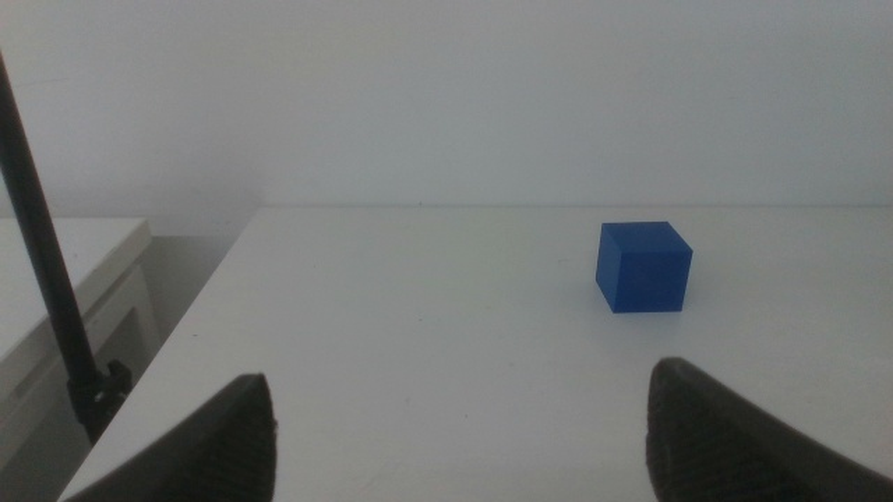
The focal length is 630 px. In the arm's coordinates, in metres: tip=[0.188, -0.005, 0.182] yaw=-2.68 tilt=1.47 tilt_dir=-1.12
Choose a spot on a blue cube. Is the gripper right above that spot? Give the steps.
Blue cube: at (643, 267)
Spot straight below the gripper: below the picture
Gap right in the picture: about 0.139 m
Gap up in the picture: about 0.299 m
Picture right, in the arm's axes = (cos(yaw), sin(yaw)) = (cos(-2.68), sin(-2.68)) = (-0.895, -0.445)
Picture up, in the arm's axes = (-sin(yaw), cos(yaw)) = (0.445, -0.895)
Move = gap right * picture right + gap up * picture up = 0.139 * (-0.895, -0.445) + 0.299 * (0.445, -0.895) = (0.009, -0.329) m
Goal = tip + move = (0.188, -0.005) + (0.009, -0.329) = (0.197, -0.334) m
Length of the move = sqrt(0.009^2 + (-0.329)^2) = 0.329 m
Lined up (within 0.02 m)? 0.329 >= 0.02, so no
